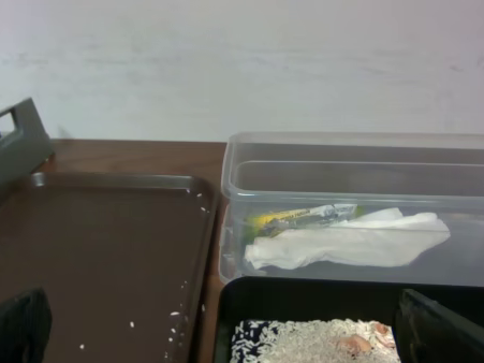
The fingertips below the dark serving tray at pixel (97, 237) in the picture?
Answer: yes
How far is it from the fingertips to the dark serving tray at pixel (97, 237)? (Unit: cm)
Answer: about 32.6 centimeters
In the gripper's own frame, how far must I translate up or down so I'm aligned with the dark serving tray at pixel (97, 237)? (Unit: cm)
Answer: down by 13.8 centimeters
